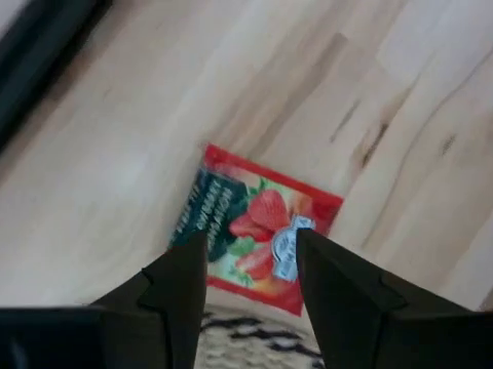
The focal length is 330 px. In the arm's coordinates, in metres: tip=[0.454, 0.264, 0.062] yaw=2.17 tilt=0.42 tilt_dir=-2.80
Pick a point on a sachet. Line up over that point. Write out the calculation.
Sachet: at (258, 219)
Spot straight below the gripper: (232, 233)
Gap right in the picture ≈ 0.013 m
Gap up in the picture ≈ 0.007 m
Picture right, in the arm's axes = (cos(yaw), sin(yaw)) = (cos(2.17), sin(2.17)) = (-0.564, 0.826)
Picture up, in the arm's axes = (-sin(yaw), cos(yaw)) = (-0.826, -0.564)
Move = gap right × picture right + gap up × picture up = 0.013 × (-0.564, 0.826) + 0.007 × (-0.826, -0.564) = (-0.013, 0.007) m
Goal = tip + move = (0.454, 0.264) + (-0.013, 0.007) = (0.441, 0.271) m
Length of the move = √((-0.013)² + 0.007²) = 0.015 m
Already lined up (within 0.02 m)? 0.015 < 0.02, so yes
